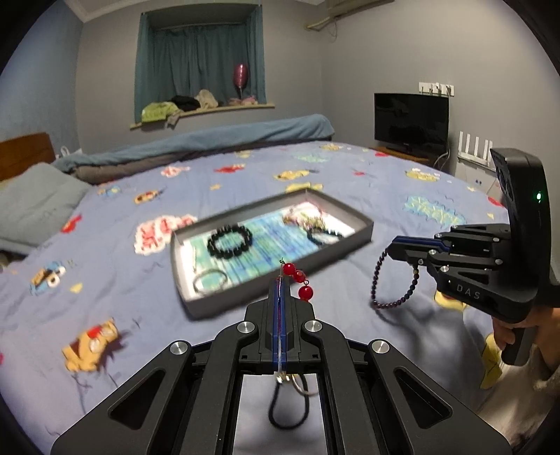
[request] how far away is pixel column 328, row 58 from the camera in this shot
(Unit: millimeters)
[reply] 1956 mm.
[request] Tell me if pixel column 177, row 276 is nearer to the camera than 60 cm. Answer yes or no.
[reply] Yes.
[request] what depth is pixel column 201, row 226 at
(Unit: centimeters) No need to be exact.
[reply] 38 cm.
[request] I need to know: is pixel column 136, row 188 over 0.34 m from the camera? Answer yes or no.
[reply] Yes.
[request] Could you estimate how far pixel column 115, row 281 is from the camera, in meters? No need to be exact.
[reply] 0.27 m.
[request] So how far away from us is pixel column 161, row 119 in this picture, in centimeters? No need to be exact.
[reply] 172 cm.
